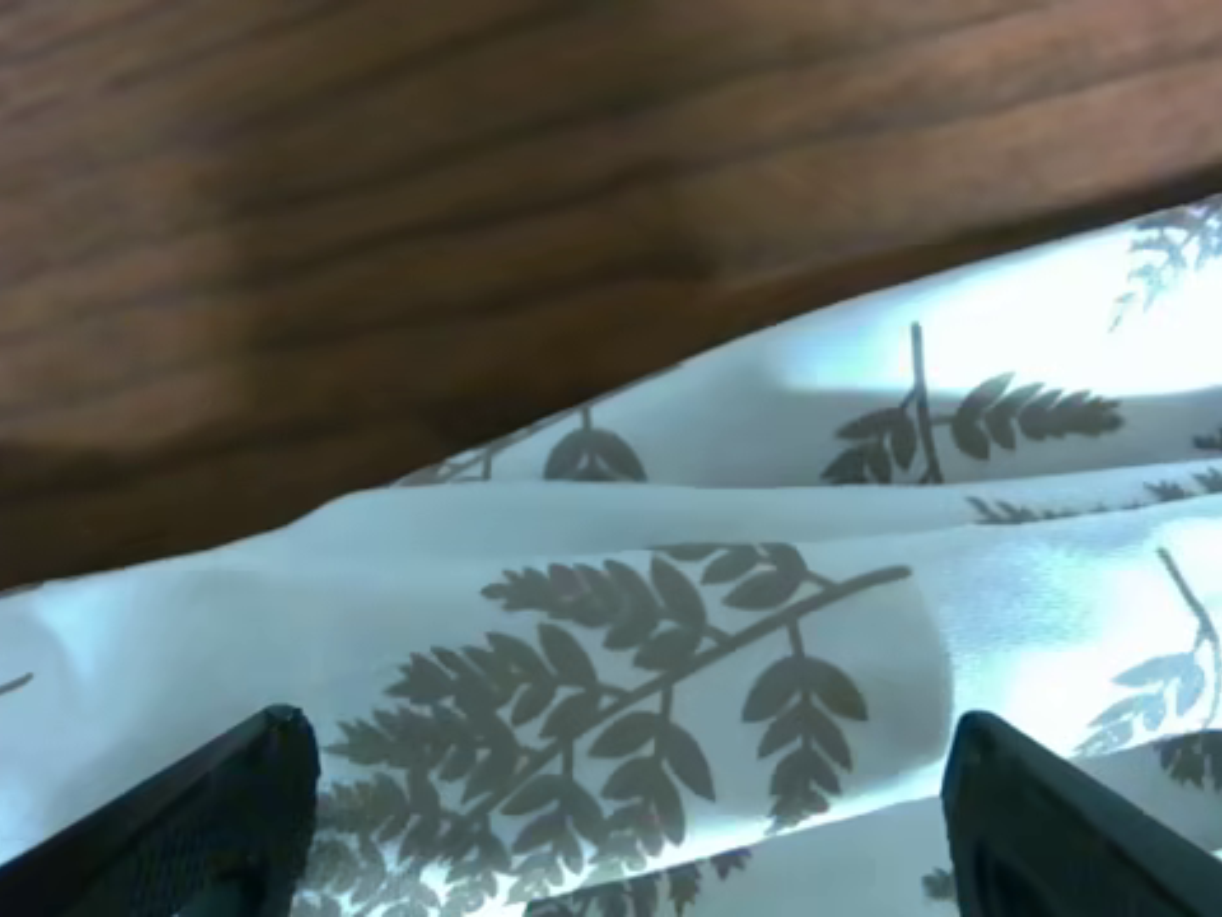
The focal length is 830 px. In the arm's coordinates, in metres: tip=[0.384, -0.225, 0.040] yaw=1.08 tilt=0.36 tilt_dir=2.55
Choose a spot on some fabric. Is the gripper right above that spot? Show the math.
Fabric: pixel (1131, 531)
Going straight down, the gripper lands at: (609, 727)
Gap right in the picture ≈ 0.071 m
Gap up in the picture ≈ 0.023 m
Picture right, in the arm's axes = (cos(yaw), sin(yaw)) = (cos(1.08), sin(1.08)) = (0.471, 0.882)
Picture up, in the arm's axes = (-sin(yaw), cos(yaw)) = (-0.882, 0.471)
Move = gap right × picture right + gap up × picture up = 0.071 × (0.471, 0.882) + 0.023 × (-0.882, 0.471) = (0.013, 0.073) m
New position = tip + move = (0.384, -0.225) + (0.013, 0.073) = (0.397, -0.152) m
Length of the move = √(0.013² + 0.073²) = 0.074 m
Lined up (within 0.02 m)? 0.074 ≥ 0.02, so no
